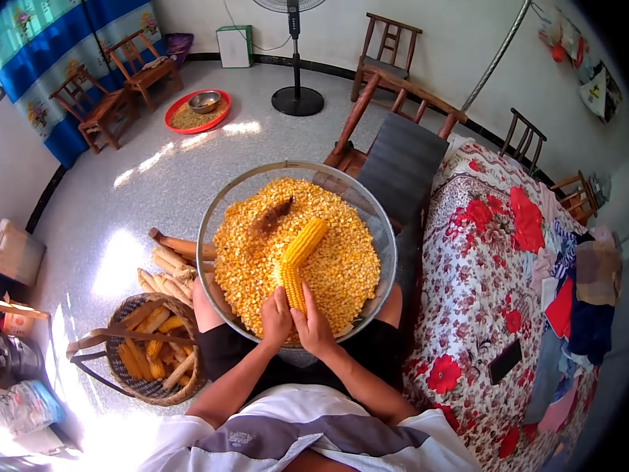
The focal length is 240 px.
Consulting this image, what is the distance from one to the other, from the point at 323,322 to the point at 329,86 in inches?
71.53

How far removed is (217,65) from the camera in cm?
175.2

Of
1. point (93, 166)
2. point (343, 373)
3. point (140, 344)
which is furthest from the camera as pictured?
point (93, 166)

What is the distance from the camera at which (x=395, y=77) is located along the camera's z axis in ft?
2.230

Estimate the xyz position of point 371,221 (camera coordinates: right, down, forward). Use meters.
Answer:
(0.169, -0.042, 0.701)

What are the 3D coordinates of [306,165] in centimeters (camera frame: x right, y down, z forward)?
(-2.1, -20.8, 69.6)

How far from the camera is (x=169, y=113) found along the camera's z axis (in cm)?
132.6

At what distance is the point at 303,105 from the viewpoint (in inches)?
57.73

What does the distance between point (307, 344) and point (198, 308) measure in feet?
0.971

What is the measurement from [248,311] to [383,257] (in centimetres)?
39.1

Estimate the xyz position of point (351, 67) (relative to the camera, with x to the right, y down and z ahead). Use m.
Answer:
(0.312, -1.259, 1.483)

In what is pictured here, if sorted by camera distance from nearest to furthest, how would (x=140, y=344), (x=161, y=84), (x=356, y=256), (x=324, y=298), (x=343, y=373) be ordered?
(x=343, y=373) < (x=324, y=298) < (x=356, y=256) < (x=140, y=344) < (x=161, y=84)

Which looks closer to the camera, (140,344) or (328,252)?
(328,252)

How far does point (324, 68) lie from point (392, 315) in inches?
79.74

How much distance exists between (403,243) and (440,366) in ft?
2.470

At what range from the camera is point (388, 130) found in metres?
0.792

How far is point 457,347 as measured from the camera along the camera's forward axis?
0.509m

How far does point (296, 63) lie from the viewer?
1.203 meters

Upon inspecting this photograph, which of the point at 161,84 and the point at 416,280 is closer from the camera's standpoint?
the point at 416,280

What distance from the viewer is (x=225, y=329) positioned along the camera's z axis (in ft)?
1.622

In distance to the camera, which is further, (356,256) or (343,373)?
(356,256)

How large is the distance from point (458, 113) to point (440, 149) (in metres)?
0.155

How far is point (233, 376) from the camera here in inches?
15.08
